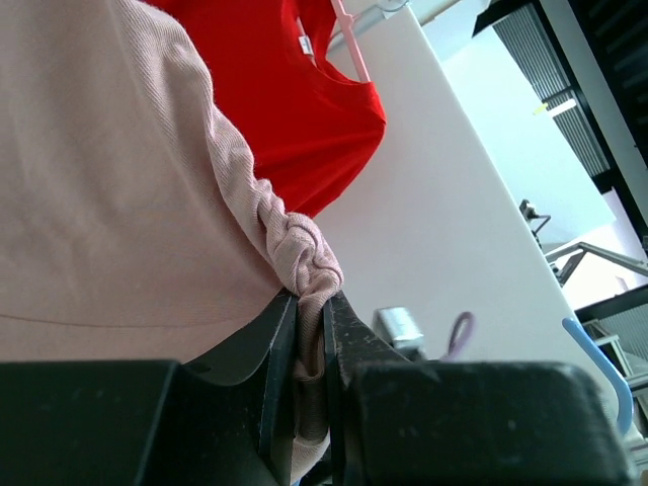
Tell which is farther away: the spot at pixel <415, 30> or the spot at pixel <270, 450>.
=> In terms of distance to the camera, between the spot at pixel <415, 30> and the spot at pixel <270, 450> the larger belongs to the spot at pixel <415, 30>.
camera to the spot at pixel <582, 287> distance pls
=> In camera coordinates, the spot at pixel <582, 287> has a depth of 3498 mm.
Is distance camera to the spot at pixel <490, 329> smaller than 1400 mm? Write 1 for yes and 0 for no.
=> 1
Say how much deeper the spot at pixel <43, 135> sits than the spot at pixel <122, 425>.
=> The distance from the camera to the spot at pixel <43, 135> exceeds that to the spot at pixel <122, 425> by 117 mm.
